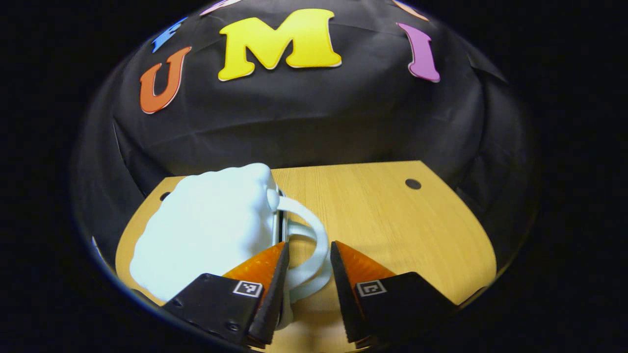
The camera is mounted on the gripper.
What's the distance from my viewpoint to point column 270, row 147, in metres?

0.446 metres.

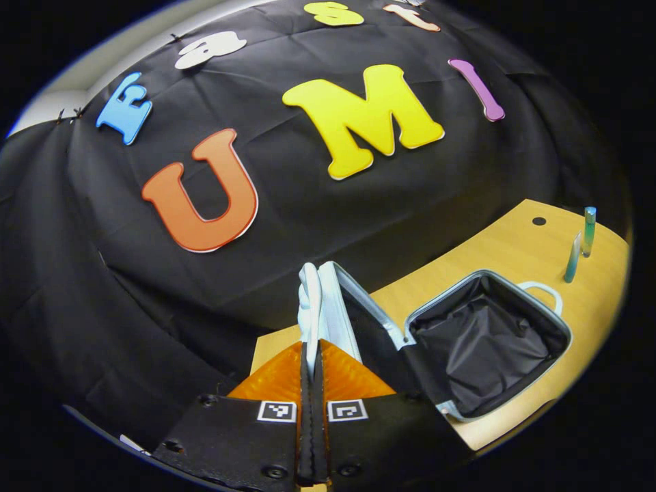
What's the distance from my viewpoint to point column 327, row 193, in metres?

0.474 metres.

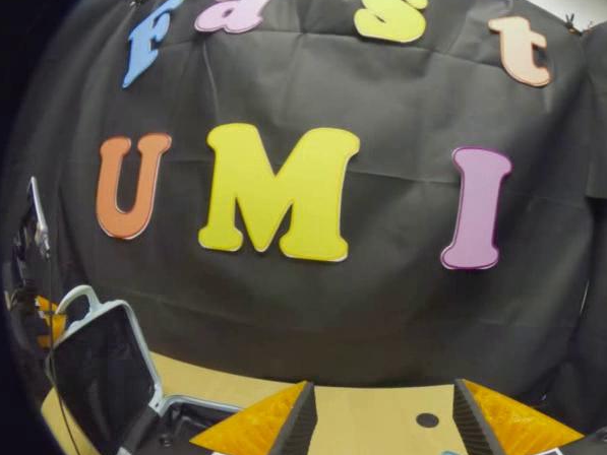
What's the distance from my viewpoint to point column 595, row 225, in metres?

0.746 metres.

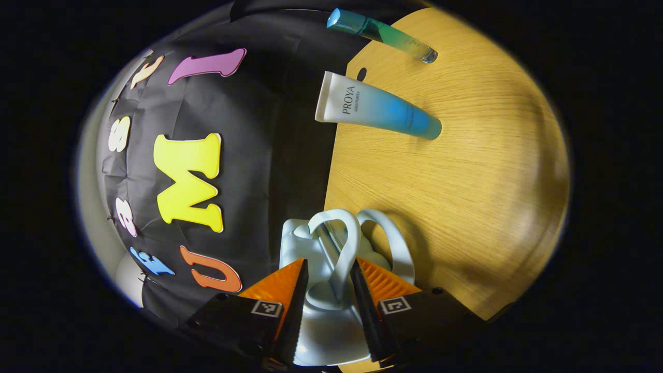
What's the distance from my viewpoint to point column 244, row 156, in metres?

0.410 metres.

